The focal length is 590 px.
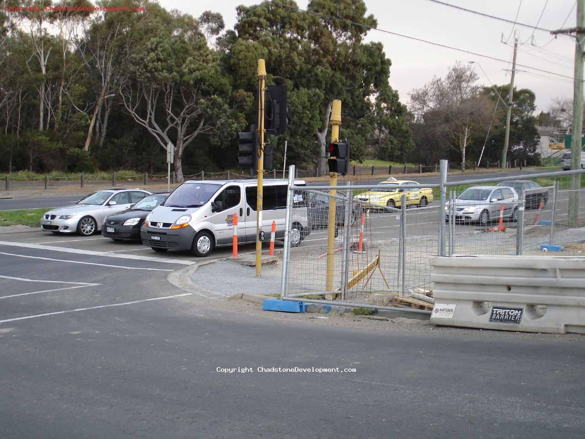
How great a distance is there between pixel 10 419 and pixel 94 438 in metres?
0.91

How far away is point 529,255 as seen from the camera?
7.57 m

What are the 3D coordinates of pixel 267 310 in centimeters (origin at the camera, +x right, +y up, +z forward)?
(-40, -143, 932)

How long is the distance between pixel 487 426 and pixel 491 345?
7.63 feet

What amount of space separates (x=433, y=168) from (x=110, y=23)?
35.4 m

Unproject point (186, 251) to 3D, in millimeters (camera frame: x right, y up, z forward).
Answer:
(-3032, -919, 16828)

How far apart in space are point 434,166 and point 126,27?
34.1m

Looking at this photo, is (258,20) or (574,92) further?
(258,20)

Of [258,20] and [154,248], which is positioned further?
[258,20]

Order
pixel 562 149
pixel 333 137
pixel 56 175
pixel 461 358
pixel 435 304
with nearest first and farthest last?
pixel 461 358 < pixel 435 304 < pixel 333 137 < pixel 56 175 < pixel 562 149

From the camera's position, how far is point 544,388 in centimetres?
512

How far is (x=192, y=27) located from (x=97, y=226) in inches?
1605

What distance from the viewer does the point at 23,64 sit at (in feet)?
164

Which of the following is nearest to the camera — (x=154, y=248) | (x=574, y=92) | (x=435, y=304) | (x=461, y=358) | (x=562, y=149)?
(x=461, y=358)

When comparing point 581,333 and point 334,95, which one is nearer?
point 581,333

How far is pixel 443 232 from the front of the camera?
26.7 ft

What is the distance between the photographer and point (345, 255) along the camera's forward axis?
30.0ft

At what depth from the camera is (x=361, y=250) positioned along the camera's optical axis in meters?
9.34

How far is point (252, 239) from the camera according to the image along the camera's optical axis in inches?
664

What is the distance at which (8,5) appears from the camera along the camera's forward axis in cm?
4750

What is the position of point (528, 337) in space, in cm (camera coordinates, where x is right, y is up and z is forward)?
(274, -138, 687)

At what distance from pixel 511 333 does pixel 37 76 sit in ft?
163

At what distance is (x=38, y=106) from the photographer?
5391 cm
